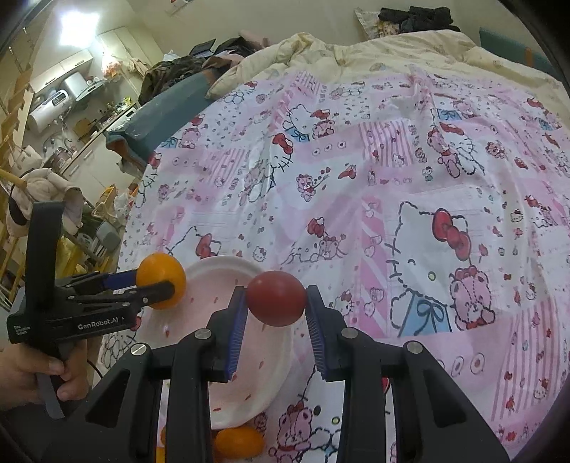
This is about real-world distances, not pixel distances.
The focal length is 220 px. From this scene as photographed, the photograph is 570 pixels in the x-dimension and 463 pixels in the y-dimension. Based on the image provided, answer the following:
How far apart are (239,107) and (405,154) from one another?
420mm

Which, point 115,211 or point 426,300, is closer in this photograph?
point 426,300

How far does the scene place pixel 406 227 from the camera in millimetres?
197

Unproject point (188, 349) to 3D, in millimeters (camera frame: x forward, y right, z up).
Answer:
(65, -31, -39)

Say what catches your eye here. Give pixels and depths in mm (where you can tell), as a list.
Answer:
- cream quilt (356,53)
- dark red round fruit (276,298): 110 mm
- orange (161,276): 196 mm

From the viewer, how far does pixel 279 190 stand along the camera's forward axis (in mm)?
293

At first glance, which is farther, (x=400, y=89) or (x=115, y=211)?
(x=115, y=211)

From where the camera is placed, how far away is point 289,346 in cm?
17.1

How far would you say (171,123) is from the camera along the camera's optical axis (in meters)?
0.48

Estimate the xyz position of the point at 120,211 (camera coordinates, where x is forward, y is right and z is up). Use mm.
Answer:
(1602, -1398, 234)

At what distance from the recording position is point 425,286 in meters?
0.16

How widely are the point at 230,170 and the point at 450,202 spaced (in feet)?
1.16

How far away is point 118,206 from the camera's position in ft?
5.21

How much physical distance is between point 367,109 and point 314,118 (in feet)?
0.36

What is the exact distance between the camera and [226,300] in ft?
0.82

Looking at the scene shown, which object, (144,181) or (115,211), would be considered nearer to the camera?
(144,181)

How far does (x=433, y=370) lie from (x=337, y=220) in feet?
0.69

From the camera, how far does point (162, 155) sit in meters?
0.42
